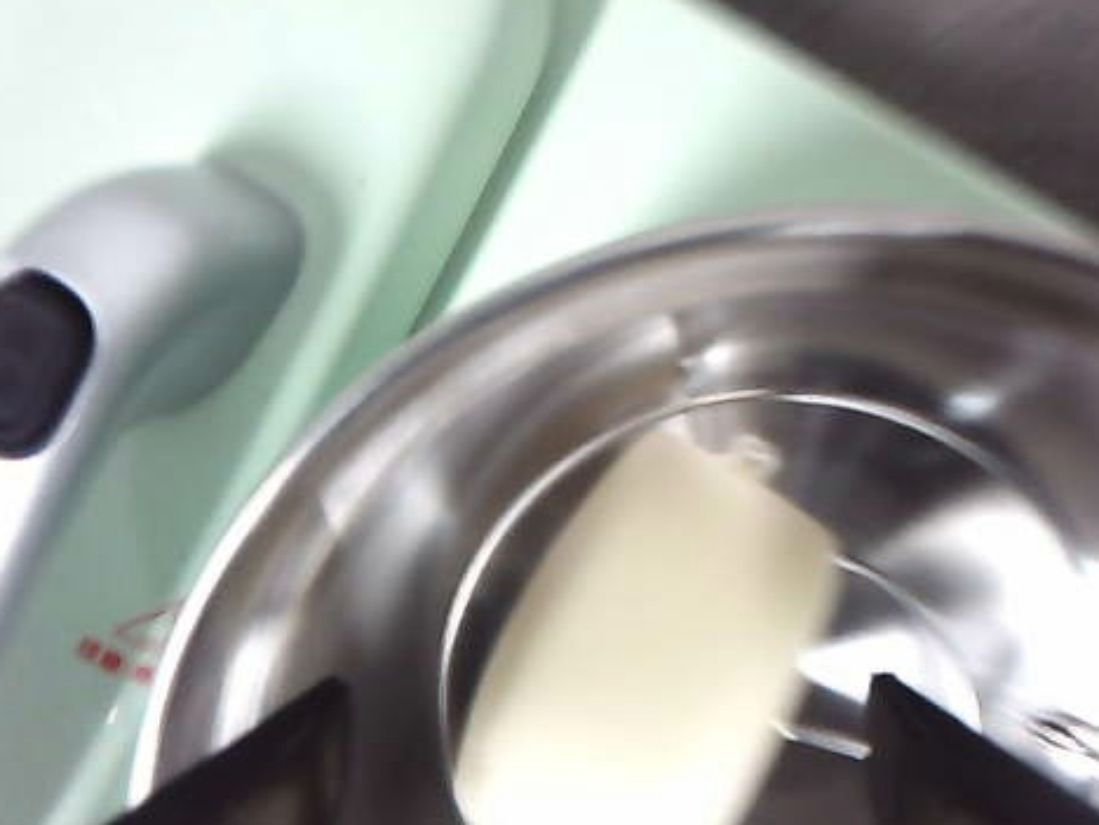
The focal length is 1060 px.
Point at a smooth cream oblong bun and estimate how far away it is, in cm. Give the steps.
Pixel: (646, 675)
Edges: (522, 599), (777, 749)
Apparent span = √((777 − 522)² + (749 − 599)²) = 296 px
Real span ≈ 3.7 cm
Depth = focal length × real span / apparent span = 1060 × 3.7 / 296 = 13.2 cm
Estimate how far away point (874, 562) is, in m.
0.163
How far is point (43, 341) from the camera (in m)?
0.132
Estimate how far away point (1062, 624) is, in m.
0.154
